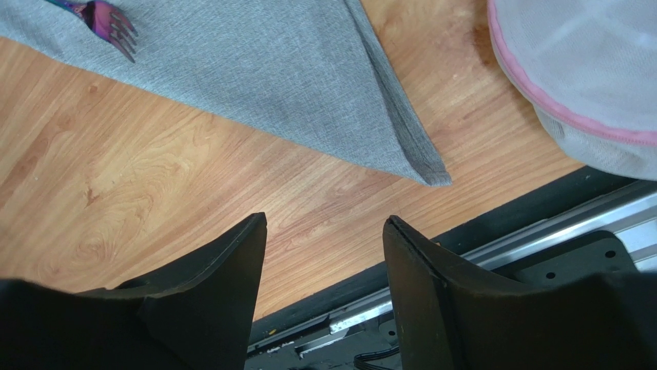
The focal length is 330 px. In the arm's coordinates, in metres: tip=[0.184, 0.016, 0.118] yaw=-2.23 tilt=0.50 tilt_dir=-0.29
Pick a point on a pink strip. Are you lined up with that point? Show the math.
Pink strip: pixel (644, 137)
Going straight down, the gripper lands at: (351, 152)
Offset right in the picture ≈ 0.136 m
Offset up in the picture ≈ 0.036 m
Picture right, in the arm's axes = (cos(yaw), sin(yaw)) = (cos(-2.23), sin(-2.23)) = (-0.612, -0.790)
Picture up, in the arm's axes = (-sin(yaw), cos(yaw)) = (0.790, -0.612)
Move = offset right · picture right + offset up · picture up = 0.136 · (-0.612, -0.790) + 0.036 · (0.790, -0.612) = (-0.055, -0.129) m
Goal = tip + move = (0.184, 0.016) + (-0.055, -0.129) = (0.129, -0.113) m
Length of the move = √((-0.055)² + (-0.129)²) = 0.140 m
Lined up (within 0.02 m)? 0.140 ≥ 0.02, so no
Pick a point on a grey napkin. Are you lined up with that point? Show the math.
Grey napkin: pixel (274, 63)
Going straight down, the gripper lands at: (351, 152)
Offset right in the picture ≈ -0.056 m
Offset up in the picture ≈ 0.061 m
Picture right, in the arm's axes = (cos(yaw), sin(yaw)) = (cos(-2.23), sin(-2.23)) = (-0.612, -0.790)
Picture up, in the arm's axes = (-sin(yaw), cos(yaw)) = (0.790, -0.612)
Move = offset right · picture right + offset up · picture up = -0.056 · (-0.612, -0.790) + 0.061 · (0.790, -0.612) = (0.082, 0.007) m
Goal = tip + move = (0.184, 0.016) + (0.082, 0.007) = (0.266, 0.023) m
Length of the move = √(0.082² + 0.007²) = 0.082 m
Lined up (within 0.02 m)? 0.082 ≥ 0.02, so no
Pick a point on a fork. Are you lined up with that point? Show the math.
Fork: pixel (105, 21)
Going straight down, the gripper lands at: (351, 152)
Offset right in the picture ≈ -0.183 m
Offset up in the picture ≈ 0.091 m
Picture right, in the arm's axes = (cos(yaw), sin(yaw)) = (cos(-2.23), sin(-2.23)) = (-0.612, -0.790)
Picture up, in the arm's axes = (-sin(yaw), cos(yaw)) = (0.790, -0.612)
Move = offset right · picture right + offset up · picture up = -0.183 · (-0.612, -0.790) + 0.091 · (0.790, -0.612) = (0.184, 0.089) m
Goal = tip + move = (0.184, 0.016) + (0.184, 0.089) = (0.368, 0.105) m
Length of the move = √(0.184² + 0.089²) = 0.204 m
Lined up (within 0.02 m)? 0.204 ≥ 0.02, so no
